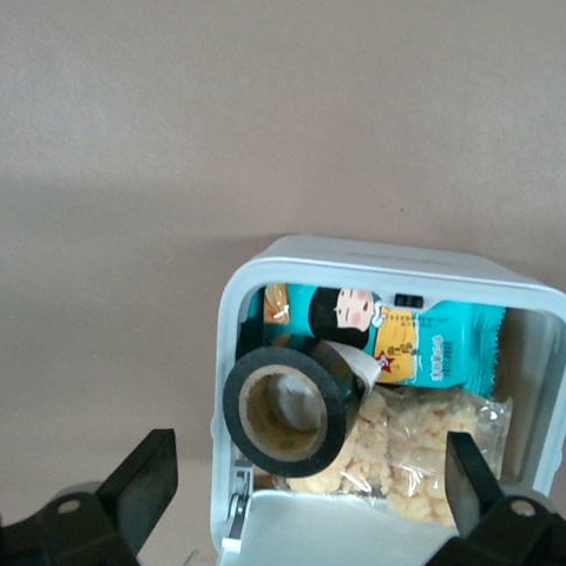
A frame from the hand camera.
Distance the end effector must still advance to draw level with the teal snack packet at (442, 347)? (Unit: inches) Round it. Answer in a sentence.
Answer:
Counting only the direction the gripper points, the teal snack packet at (442, 347) is ahead of the jaw tips by 1 in.
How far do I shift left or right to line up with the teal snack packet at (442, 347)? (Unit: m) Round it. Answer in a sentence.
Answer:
The left/right displacement of the teal snack packet at (442, 347) relative to the tool tip is 0.05 m to the right.
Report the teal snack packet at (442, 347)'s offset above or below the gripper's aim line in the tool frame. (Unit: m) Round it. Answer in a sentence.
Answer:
For the arm to point straight at the teal snack packet at (442, 347), its up/down shift in the end effector's frame is 0.04 m up.
